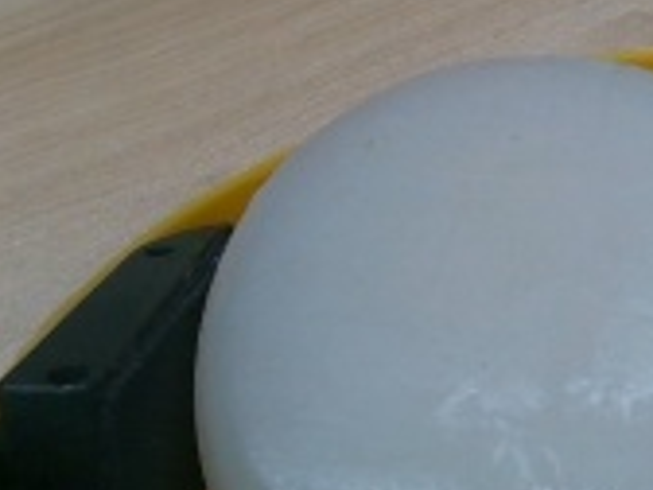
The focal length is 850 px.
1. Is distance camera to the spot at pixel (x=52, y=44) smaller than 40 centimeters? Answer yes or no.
yes
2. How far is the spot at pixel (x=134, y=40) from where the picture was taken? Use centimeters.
17.7 centimeters
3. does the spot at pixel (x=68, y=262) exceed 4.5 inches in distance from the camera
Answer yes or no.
yes
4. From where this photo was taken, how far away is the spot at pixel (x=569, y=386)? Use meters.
0.063 meters
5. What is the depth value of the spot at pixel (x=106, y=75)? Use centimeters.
17.5 centimeters
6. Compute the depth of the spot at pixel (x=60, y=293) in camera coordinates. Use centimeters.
15.9 centimeters
